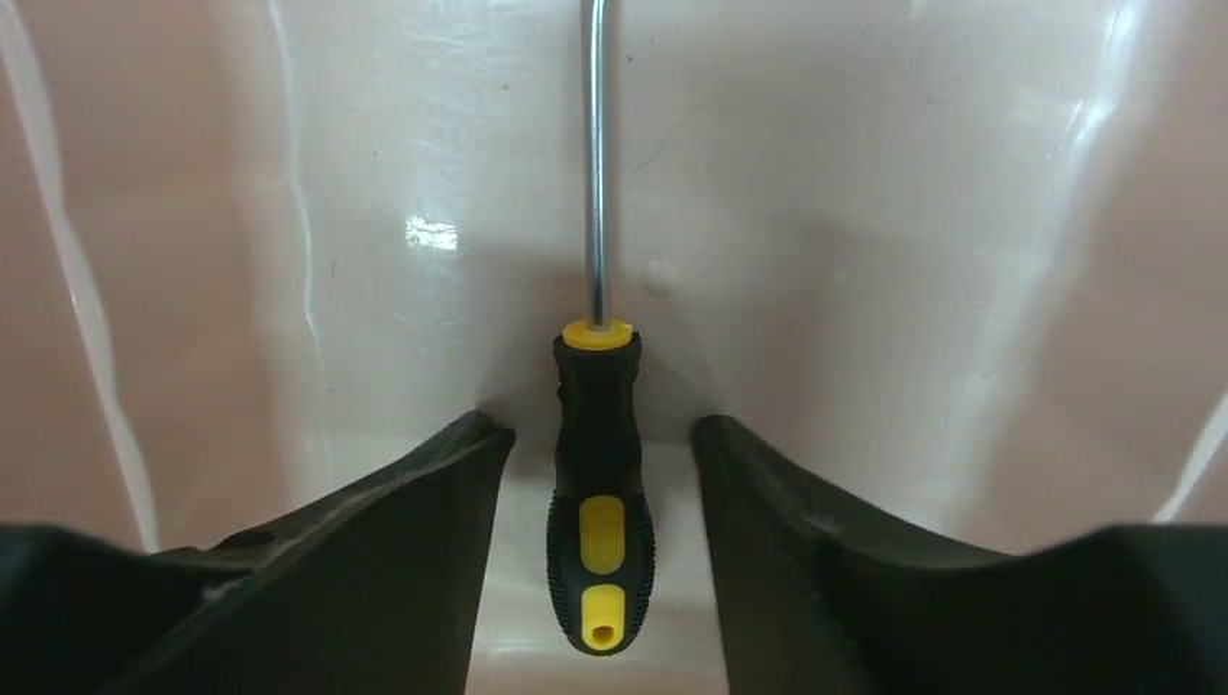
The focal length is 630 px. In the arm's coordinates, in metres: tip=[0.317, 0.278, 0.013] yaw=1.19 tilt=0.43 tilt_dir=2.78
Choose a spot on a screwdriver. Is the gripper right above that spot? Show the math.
Screwdriver: at (598, 524)
Where the gripper would land: (596, 423)
Error right in the picture: about 0.001 m
Error up in the picture: about -0.014 m
Picture right, in the arm's axes = (cos(yaw), sin(yaw)) = (cos(1.19), sin(1.19)) = (0.372, 0.928)
Picture up, in the arm's axes = (-sin(yaw), cos(yaw)) = (-0.928, 0.372)
Move = error right * picture right + error up * picture up = 0.001 * (0.372, 0.928) + (-0.014) * (-0.928, 0.372) = (0.013, -0.004) m
New position = tip + move = (0.317, 0.278) + (0.013, -0.004) = (0.330, 0.274) m
Distance to move = sqrt(0.013^2 + (-0.004)^2) = 0.014 m
Lined up (within 0.02 m)? 0.014 < 0.02, so yes
